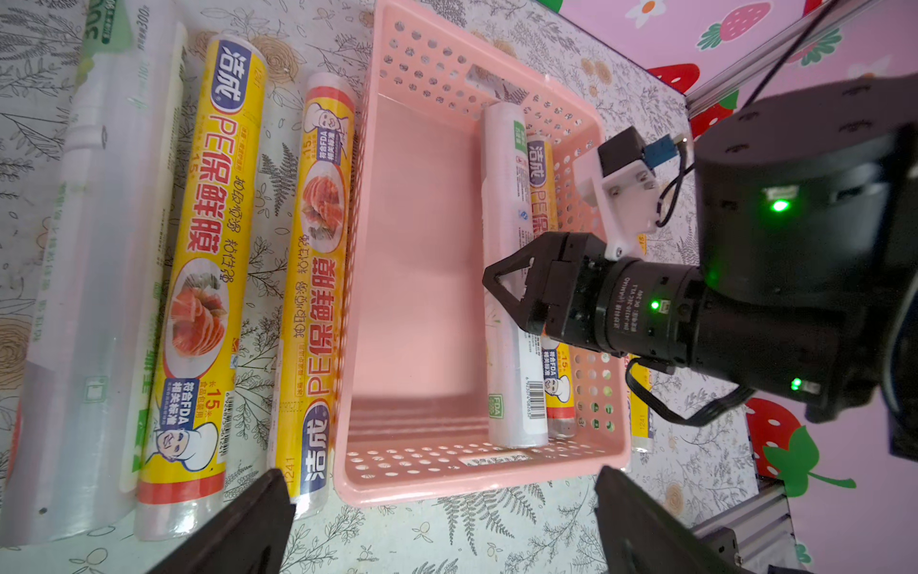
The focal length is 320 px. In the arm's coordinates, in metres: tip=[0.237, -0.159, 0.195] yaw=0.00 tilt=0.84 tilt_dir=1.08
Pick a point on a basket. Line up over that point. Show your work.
Basket: at (356, 248)
Spot straight below the gripper: (341, 418)
Error right in the image ≈ -0.013 m (as if seen from straight overhead; perspective puts the point's pixel right of the landing spot)
Error up in the image ≈ 0.102 m
Image right, in the arm's axes = (cos(yaw), sin(yaw)) = (cos(0.00), sin(0.00)) = (1.000, 0.000)
Image up, in the arm's axes = (-sin(yaw), cos(yaw)) = (0.000, 1.000)
Move = error right × image right + error up × image up = -0.013 × (1.000, 0.000) + 0.102 × (0.000, 1.000) = (-0.013, 0.102) m
Goal = tip + move = (0.237, -0.159) + (-0.013, 0.102) = (0.224, -0.057) m
Distance to move = √((-0.013)² + 0.102²) = 0.103 m
Lined up before moving (within 0.02 m)? 0.103 ≥ 0.02, so no
